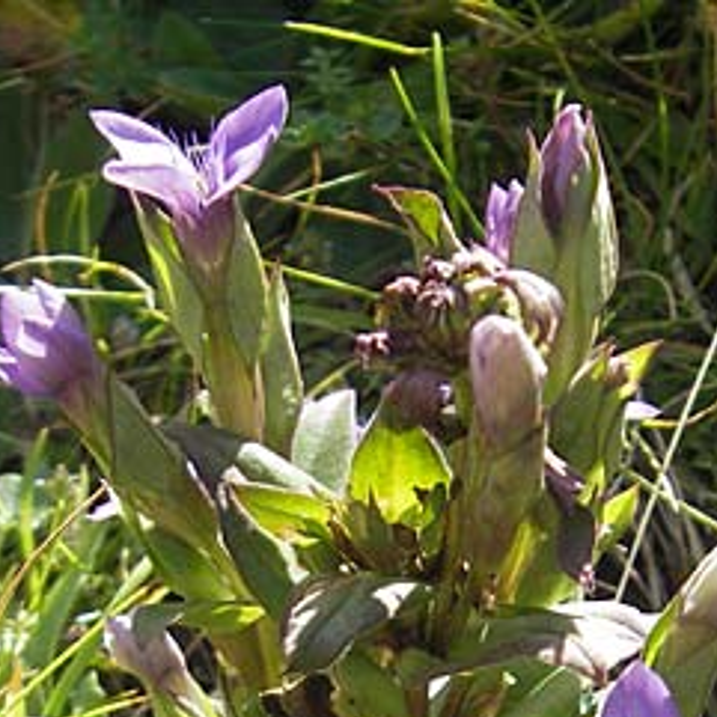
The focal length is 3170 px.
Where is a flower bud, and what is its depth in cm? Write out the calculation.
Pixel: (569, 236)
Edges: (557, 397), (566, 108)
Apparent size = √((566 − 557)² + (397 − 108)²) = 289 px
Actual size ≈ 3.4 cm
Depth = focal length × actual size ÷ apparent size = 3170 × 3.4 ÷ 289 = 37.3 cm
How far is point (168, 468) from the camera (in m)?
0.382
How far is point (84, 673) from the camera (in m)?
0.474
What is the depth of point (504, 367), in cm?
33.8
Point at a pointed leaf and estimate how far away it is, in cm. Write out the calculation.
Pixel: (340, 617)
Edges: (284, 647), (415, 581)
Apparent size = √((415 − 284)² + (647 − 581)²) = 147 px
Actual size ≈ 1.6 cm
Depth = focal length × actual size ÷ apparent size = 3170 × 1.6 ÷ 147 = 34.5 cm
